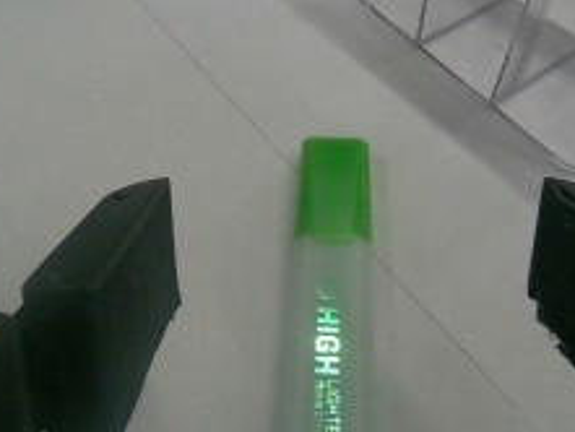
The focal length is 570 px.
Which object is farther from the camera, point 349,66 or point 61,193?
point 349,66

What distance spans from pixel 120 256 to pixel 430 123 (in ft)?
0.530

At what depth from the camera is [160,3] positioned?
25.4 centimetres

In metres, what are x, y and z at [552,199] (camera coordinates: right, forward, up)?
(0.042, 0.088, 0.003)

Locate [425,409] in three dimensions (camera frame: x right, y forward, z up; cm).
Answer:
(3.8, 15.9, -5.4)

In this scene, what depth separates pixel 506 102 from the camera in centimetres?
21.4

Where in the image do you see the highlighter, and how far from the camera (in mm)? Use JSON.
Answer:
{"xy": [326, 303], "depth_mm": 161}

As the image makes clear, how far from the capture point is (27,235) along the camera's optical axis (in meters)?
0.194

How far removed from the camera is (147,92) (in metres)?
0.225

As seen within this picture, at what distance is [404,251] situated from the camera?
0.184m

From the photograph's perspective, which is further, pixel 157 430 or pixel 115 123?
pixel 115 123

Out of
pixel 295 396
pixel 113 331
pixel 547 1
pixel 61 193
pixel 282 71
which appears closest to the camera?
pixel 113 331

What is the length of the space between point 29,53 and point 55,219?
8.9 centimetres

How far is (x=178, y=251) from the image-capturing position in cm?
18.8

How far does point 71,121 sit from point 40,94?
0.071 feet

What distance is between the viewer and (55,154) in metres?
0.211

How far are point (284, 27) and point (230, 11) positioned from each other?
2.7cm

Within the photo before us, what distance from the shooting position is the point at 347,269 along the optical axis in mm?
166
